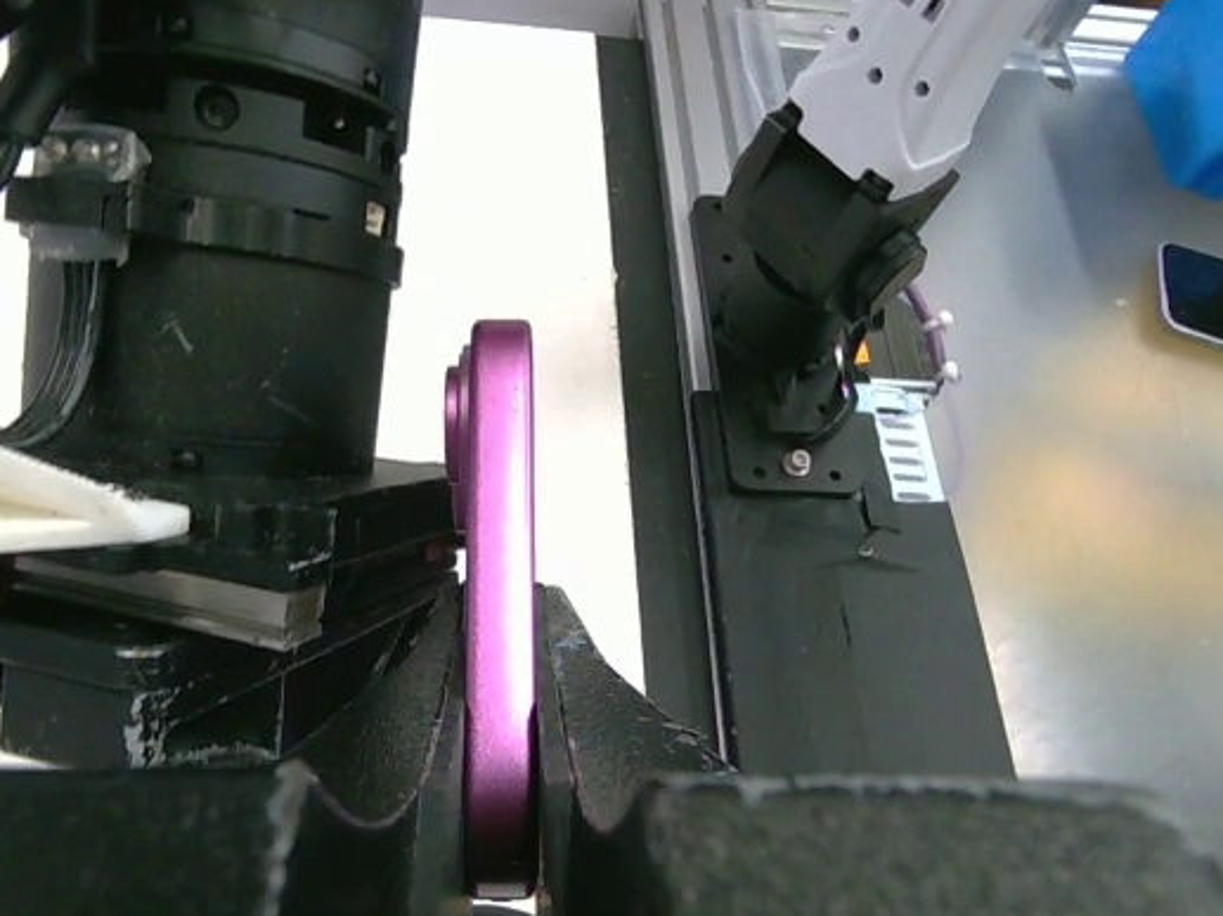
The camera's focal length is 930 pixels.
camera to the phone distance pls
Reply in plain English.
It's 0.114 metres away.
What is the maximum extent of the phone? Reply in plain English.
Approximately 0.069 metres.
